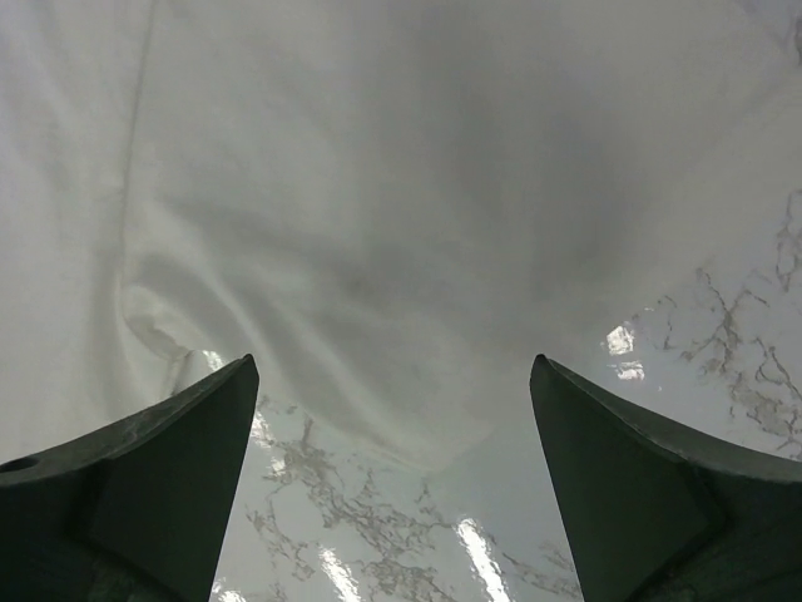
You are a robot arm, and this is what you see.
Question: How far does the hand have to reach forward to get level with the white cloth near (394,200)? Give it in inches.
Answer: 2.1

